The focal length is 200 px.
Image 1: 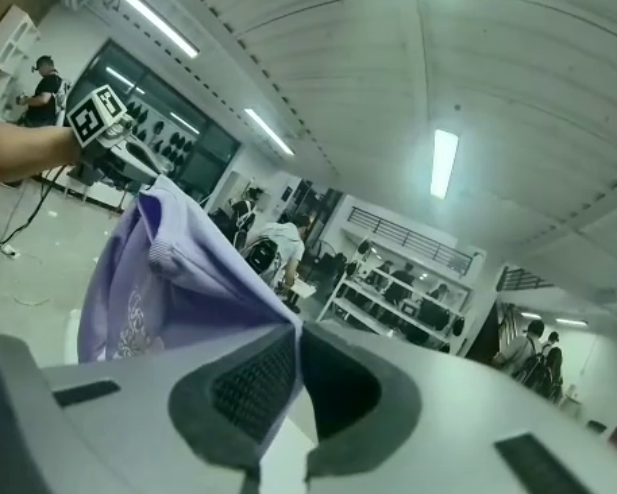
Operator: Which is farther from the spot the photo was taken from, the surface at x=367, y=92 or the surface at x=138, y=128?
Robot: the surface at x=138, y=128
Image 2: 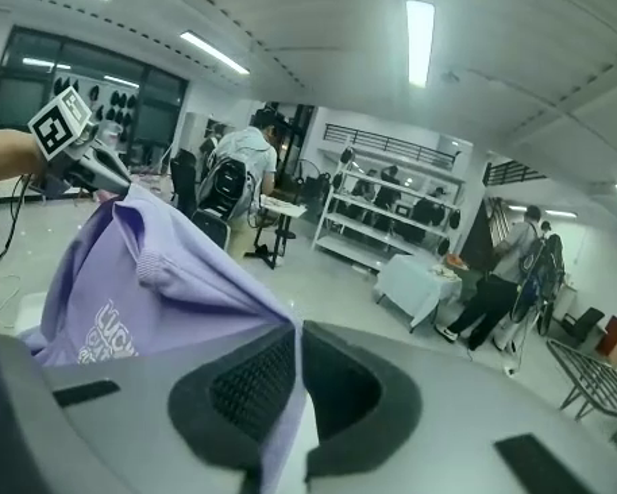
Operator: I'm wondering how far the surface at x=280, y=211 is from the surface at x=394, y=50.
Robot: around 2.13 metres
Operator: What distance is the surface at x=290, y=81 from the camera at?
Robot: around 2.96 metres
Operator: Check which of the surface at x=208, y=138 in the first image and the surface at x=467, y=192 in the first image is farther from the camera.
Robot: the surface at x=208, y=138 in the first image
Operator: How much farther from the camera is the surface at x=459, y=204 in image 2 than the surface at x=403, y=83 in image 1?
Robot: 1.47 metres
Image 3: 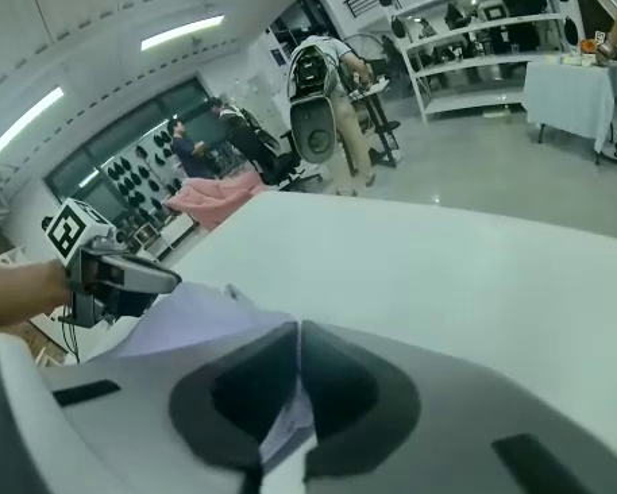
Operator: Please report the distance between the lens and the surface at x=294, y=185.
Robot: around 2.36 metres
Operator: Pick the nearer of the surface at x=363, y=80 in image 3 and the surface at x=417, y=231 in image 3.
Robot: the surface at x=417, y=231 in image 3
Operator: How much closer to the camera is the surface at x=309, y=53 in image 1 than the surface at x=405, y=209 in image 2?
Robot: 1.53 metres
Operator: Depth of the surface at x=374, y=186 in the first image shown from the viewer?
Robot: around 3.70 metres
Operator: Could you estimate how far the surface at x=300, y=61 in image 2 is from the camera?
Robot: around 2.27 metres
